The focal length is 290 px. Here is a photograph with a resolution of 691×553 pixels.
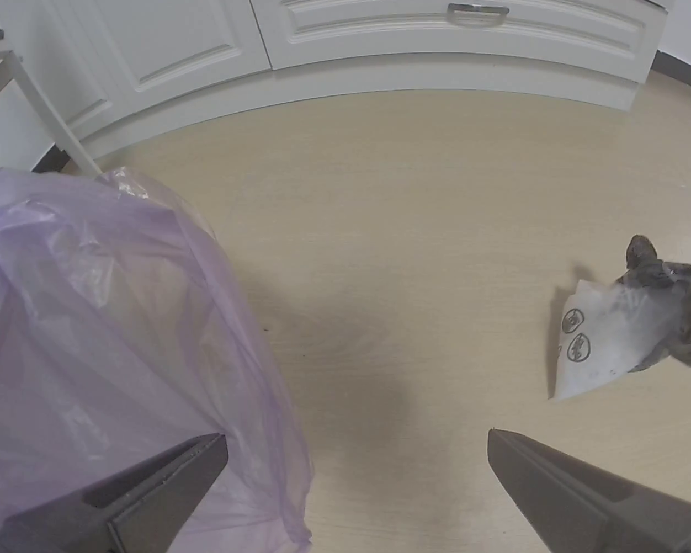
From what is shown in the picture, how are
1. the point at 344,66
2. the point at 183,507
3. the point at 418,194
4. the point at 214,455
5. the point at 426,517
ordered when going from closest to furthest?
the point at 183,507
the point at 214,455
the point at 426,517
the point at 418,194
the point at 344,66

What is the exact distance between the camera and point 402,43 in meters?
0.451

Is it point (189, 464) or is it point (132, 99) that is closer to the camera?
point (189, 464)

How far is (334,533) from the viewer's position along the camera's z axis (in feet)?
0.599

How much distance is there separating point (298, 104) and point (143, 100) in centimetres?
40.0

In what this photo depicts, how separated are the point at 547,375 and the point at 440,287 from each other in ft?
0.444

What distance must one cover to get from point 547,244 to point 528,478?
12.26 inches

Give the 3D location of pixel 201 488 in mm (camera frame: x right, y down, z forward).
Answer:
(-46, 65, 70)

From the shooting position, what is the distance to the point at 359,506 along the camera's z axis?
19.2 cm

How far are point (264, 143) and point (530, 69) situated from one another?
545 mm

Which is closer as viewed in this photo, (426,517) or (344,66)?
(426,517)

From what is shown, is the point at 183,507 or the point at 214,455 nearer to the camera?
the point at 183,507

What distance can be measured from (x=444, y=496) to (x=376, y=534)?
6.3 cm

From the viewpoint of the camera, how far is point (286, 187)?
0.416 m

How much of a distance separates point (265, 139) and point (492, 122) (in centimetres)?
41.5

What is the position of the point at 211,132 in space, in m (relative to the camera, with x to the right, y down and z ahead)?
(-0.305, -0.330, 0.586)

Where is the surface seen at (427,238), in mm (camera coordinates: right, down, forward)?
(94, -44, 323)

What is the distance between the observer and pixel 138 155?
0.627m

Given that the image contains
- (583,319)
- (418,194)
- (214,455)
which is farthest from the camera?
(418,194)

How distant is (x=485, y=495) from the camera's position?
178 mm

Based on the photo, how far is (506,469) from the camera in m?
0.072

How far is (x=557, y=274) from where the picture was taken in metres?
0.270

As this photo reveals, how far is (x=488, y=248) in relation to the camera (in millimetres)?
302
